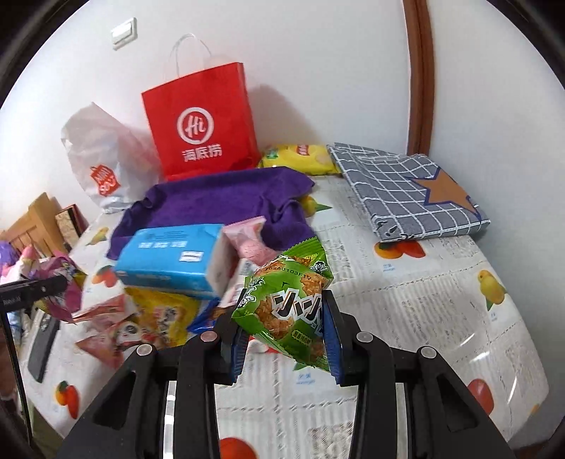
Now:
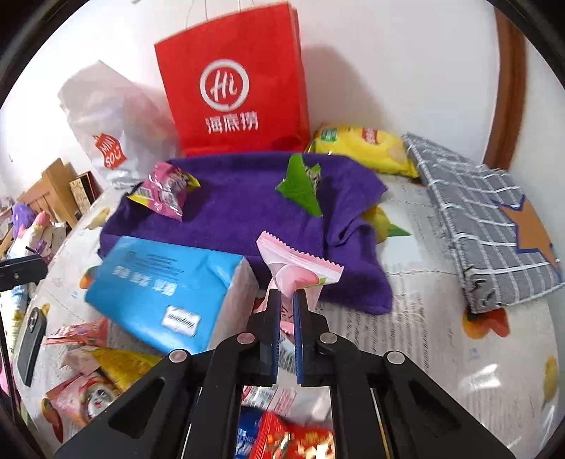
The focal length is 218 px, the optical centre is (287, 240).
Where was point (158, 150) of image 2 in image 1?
[145, 178]
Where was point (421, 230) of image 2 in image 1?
[341, 204]
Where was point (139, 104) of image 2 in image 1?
[128, 141]
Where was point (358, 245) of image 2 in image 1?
[289, 213]
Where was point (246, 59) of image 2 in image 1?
[210, 105]
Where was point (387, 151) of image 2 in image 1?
[316, 158]
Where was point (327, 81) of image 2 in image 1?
[268, 113]
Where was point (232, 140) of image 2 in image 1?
[203, 165]
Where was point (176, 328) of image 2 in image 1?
[189, 260]
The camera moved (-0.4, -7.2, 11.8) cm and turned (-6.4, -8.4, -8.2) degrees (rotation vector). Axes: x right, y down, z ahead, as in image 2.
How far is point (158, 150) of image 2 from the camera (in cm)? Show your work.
Match in image 1: (145, 178)
Lens distortion: too large to triangulate
Depth ≈ 34.1 cm
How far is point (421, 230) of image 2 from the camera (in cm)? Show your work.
Match in image 1: (341, 204)
Lens distortion: too large to triangulate
Depth ≈ 22.9 cm
